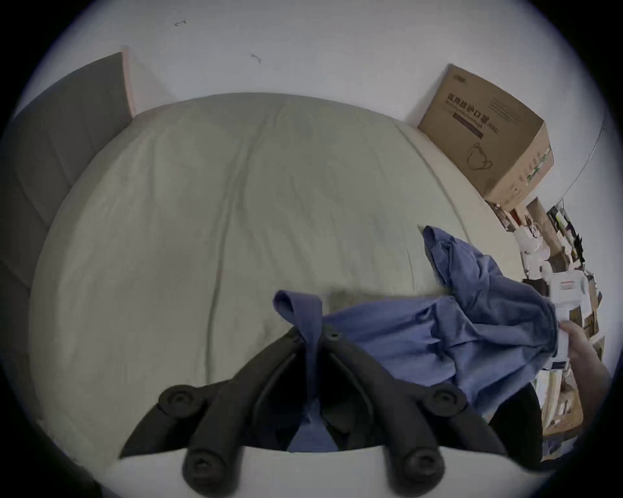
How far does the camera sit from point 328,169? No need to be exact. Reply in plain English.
In this image, the depth of point 328,169 is roughly 0.32 m.
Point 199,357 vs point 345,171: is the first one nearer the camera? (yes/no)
yes
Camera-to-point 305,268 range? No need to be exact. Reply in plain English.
The image puts point 305,268 at a depth of 0.21 m.
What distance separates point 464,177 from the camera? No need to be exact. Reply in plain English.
Looking through the camera, point 464,177 is about 0.59 m away.
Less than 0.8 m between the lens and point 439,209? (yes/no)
yes
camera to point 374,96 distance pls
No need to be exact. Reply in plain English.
The camera is separated from point 374,96 by 0.67 m.
